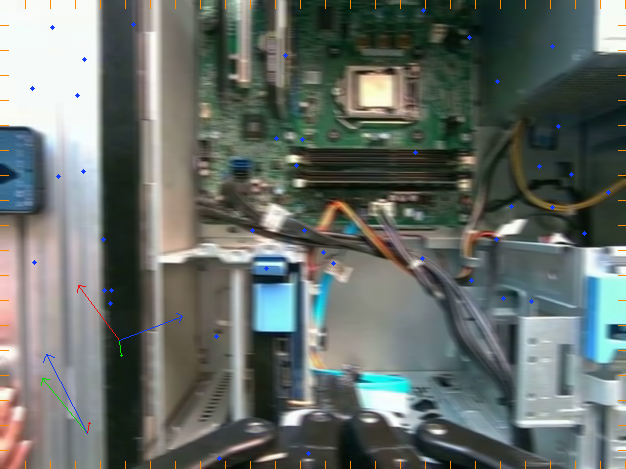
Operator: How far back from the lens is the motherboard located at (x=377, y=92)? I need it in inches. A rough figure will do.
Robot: 13in
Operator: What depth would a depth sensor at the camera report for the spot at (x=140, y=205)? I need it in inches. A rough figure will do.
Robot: 8in
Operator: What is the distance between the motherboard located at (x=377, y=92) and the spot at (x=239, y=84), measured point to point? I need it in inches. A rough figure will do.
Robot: 5in
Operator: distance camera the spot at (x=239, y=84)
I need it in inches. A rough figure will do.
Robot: 13in
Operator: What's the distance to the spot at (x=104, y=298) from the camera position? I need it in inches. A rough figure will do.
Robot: 7in
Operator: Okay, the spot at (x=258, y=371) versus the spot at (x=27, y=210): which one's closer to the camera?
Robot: the spot at (x=258, y=371)
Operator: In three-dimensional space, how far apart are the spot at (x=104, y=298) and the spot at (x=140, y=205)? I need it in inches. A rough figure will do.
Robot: 2in
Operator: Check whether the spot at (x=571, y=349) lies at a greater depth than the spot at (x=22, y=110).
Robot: no
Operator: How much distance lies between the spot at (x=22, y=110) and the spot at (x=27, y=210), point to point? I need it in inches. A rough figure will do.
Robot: 4in
